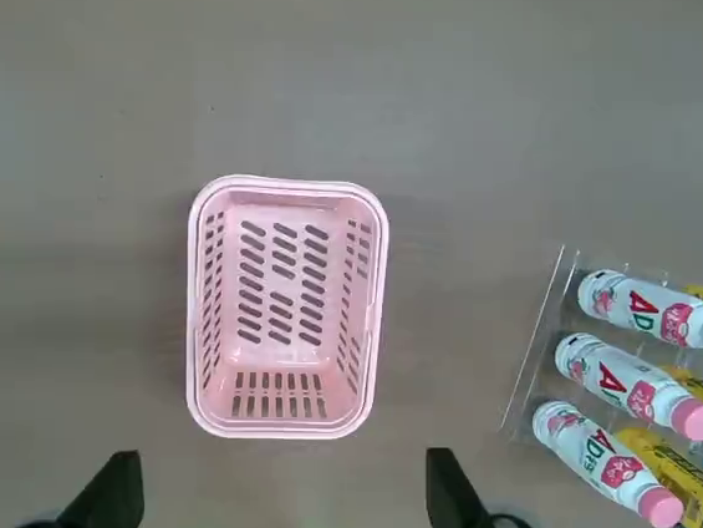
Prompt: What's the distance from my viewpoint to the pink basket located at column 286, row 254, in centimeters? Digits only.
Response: 63.3

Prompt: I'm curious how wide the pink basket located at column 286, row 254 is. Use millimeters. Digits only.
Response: 198

